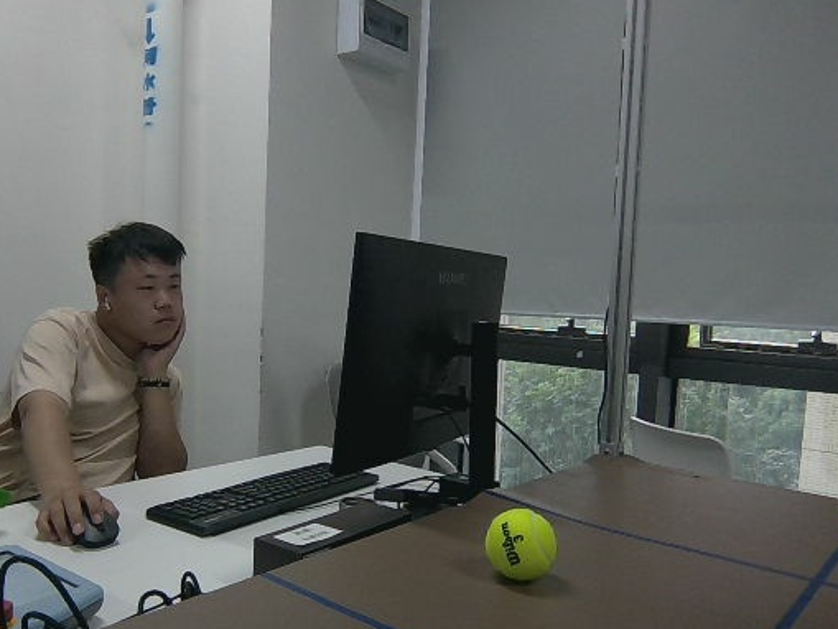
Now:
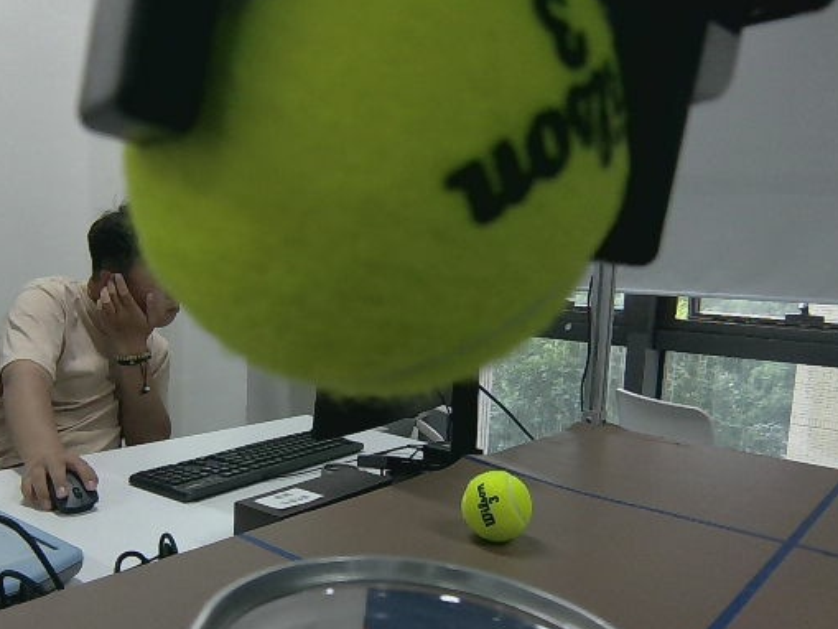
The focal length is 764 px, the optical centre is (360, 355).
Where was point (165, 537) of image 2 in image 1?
[187, 576]
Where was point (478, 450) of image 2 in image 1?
[496, 483]
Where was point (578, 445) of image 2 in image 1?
[597, 478]
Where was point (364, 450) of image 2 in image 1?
[380, 482]
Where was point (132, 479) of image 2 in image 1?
[149, 513]
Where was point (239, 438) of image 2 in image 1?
[254, 470]
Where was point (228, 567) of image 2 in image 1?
[253, 606]
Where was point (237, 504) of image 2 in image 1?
[257, 540]
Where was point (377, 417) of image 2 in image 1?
[396, 451]
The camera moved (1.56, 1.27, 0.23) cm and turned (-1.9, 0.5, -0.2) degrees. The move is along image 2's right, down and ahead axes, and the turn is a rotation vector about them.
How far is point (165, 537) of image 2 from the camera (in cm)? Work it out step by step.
In image 1: (187, 576)
Lens distortion: small
With the camera's turn undone = (187, 576) rotated by (1.9, -0.5, 0.2) degrees = (181, 549)
Parallax in x = 181 − 165 = 16 px
Pixels from centre = 181 − 360 = -179 px
Depth = (focal length × move right − pixels from centre × move ahead) / parallax = (764 × 1.56 − (-179) × 0.23) / 16 = (1191.84 − (-41.17)) / 16 = 1233.01 / 16 = 77.1 cm
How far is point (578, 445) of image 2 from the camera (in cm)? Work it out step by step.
In image 1: (597, 478)
Lens distortion: small
With the camera's turn undone = (597, 478) rotated by (1.9, -0.5, 0.2) degrees = (588, 453)
Parallax in x = 588 − 578 = 10 px
Pixels from centre = 588 − 360 = 228 px
Depth = (focal length × move right − pixels from centre × move ahead) / parallax = (764 × 1.56 − 228 × 0.23) / 10 = (1191.84 − 52.44) / 10 = 1139.4 / 10 = 113.9 cm
